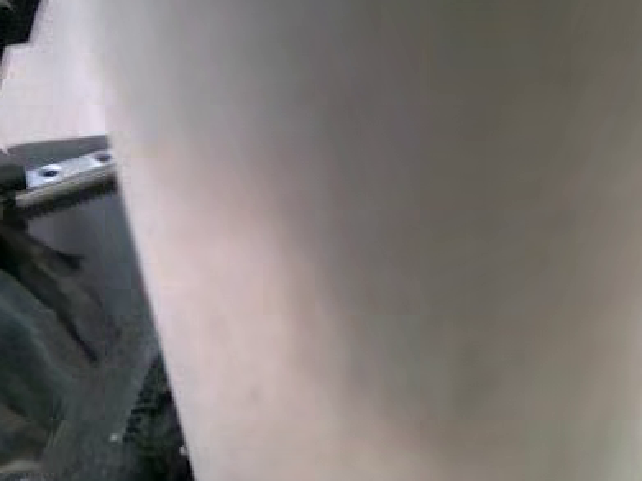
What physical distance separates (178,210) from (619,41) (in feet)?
0.114

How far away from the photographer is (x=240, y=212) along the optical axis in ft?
0.166

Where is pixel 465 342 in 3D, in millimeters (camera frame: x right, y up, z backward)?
(11, -8, -53)

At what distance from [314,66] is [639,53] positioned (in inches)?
0.82

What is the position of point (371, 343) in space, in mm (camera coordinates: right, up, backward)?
(4, -8, -54)

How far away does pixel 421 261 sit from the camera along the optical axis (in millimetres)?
49

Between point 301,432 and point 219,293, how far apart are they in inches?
0.56

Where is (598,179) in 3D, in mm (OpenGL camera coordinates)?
(19, 4, -46)

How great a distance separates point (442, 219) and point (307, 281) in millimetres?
12

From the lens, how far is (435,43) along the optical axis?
1.60 inches

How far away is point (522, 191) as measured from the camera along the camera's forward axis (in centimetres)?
4.6

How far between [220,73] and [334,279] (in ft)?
0.058

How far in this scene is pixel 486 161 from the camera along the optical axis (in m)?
0.044

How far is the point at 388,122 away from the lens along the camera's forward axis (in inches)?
1.72

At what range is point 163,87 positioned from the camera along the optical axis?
0.159 ft

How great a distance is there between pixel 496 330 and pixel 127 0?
3.7cm

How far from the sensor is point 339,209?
4.8 cm

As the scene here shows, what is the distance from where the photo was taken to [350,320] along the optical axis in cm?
5.3
